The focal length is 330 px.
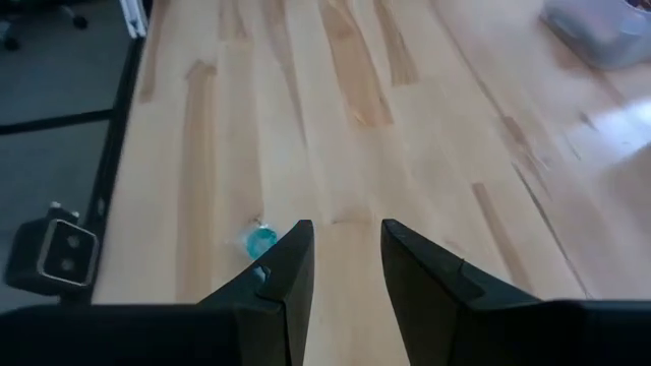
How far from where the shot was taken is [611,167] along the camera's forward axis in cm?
27.8

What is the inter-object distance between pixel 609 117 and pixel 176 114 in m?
0.428

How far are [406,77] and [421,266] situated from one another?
315 millimetres

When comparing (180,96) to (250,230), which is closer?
(250,230)

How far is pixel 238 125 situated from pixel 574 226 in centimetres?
30.8

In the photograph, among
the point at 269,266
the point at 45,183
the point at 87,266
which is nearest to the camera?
the point at 269,266

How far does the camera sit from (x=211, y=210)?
28.9cm

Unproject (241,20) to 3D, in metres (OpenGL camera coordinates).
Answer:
(-0.109, 0.211, -0.434)

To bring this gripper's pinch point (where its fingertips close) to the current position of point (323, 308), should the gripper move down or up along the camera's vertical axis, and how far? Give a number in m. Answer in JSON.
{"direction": "down", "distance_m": 0.074}

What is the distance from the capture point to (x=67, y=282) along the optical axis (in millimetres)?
235

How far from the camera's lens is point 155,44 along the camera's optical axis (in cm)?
42.5

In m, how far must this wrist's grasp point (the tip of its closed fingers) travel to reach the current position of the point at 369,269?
0.152

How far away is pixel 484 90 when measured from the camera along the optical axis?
1.097 feet

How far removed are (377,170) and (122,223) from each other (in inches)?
9.10

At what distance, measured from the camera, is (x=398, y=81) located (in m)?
0.351

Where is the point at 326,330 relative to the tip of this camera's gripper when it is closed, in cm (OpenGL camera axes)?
(-0.9, -8.7, -12.3)

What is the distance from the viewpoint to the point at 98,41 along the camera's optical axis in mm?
2016

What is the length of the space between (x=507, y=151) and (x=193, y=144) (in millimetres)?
296

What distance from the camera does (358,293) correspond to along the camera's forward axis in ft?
0.798

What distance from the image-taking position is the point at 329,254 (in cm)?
26.0

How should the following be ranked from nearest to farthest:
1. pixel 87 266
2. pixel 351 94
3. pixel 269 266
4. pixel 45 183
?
1. pixel 269 266
2. pixel 87 266
3. pixel 351 94
4. pixel 45 183

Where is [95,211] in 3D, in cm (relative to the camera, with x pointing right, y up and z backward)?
(-20.7, -2.8, -29.7)

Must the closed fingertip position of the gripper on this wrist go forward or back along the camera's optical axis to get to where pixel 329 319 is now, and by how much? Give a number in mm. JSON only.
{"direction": "forward", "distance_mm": 127}

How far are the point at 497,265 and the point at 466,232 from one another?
0.032 meters

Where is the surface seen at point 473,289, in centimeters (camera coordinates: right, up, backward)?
(2.9, -2.1, -6.3)

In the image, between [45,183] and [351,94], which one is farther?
[45,183]

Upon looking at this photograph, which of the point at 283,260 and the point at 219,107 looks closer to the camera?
the point at 283,260
